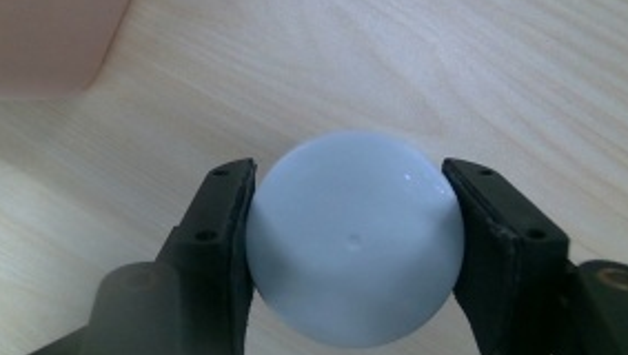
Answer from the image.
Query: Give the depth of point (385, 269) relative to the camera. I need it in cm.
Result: 8.5 centimetres
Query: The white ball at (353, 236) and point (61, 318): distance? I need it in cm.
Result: 19.3 centimetres
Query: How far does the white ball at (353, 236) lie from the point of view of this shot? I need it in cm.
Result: 8.6 centimetres
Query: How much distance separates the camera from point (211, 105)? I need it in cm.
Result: 20.6 centimetres
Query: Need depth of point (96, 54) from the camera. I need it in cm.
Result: 19.4 centimetres
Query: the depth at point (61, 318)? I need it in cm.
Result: 22.3 centimetres
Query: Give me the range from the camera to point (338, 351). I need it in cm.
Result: 22.2 centimetres
